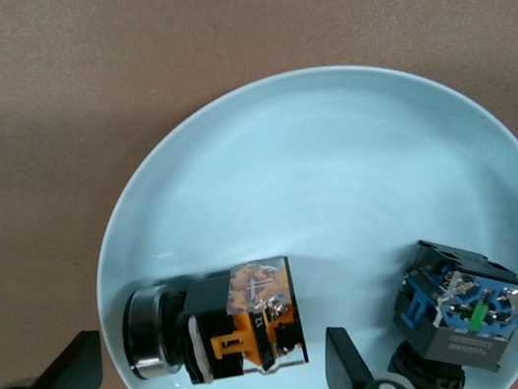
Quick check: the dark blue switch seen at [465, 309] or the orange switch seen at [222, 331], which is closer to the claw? orange switch
